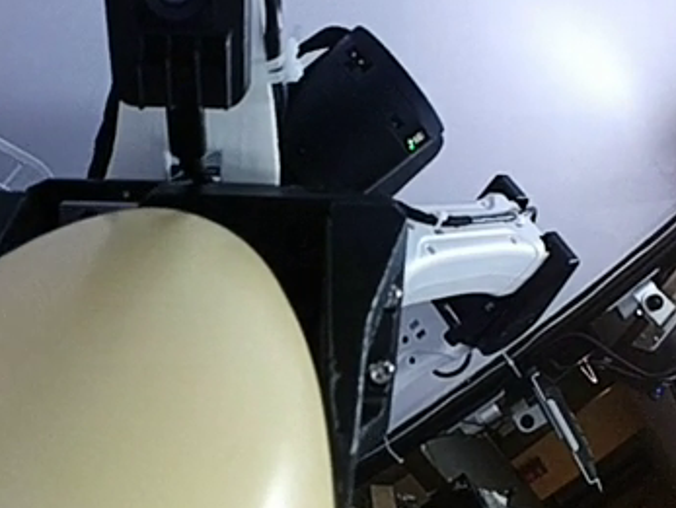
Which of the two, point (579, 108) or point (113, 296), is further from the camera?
point (579, 108)

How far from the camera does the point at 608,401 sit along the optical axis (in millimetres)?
5710

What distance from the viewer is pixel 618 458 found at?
533.7 centimetres

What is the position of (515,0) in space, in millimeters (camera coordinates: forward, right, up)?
(715, 208, 288)

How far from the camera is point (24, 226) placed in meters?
0.17

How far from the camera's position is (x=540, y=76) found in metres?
0.76

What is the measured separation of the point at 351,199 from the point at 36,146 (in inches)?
24.42

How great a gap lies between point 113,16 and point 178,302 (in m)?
0.10

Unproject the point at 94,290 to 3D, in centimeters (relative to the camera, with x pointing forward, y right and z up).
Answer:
(8.8, -3.3, -0.5)

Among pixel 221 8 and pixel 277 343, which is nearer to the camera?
pixel 277 343

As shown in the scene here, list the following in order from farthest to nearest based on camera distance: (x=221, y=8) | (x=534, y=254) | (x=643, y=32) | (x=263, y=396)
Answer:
(x=643, y=32), (x=534, y=254), (x=221, y=8), (x=263, y=396)

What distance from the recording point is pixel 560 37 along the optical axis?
739 millimetres

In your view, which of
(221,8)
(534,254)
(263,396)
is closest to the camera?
(263,396)

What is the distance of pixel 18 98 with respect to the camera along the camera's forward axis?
2.163 feet

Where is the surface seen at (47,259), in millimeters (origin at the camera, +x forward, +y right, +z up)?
(96, -44, -1)

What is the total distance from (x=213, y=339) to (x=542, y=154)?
0.77 meters

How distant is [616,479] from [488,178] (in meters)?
5.38

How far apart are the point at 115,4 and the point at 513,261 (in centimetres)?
35.2

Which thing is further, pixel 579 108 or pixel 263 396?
pixel 579 108

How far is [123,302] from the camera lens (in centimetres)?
8.7

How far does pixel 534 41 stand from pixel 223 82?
25.99 inches

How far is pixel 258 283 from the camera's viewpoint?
11.5 cm

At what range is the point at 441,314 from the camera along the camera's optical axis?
0.55m
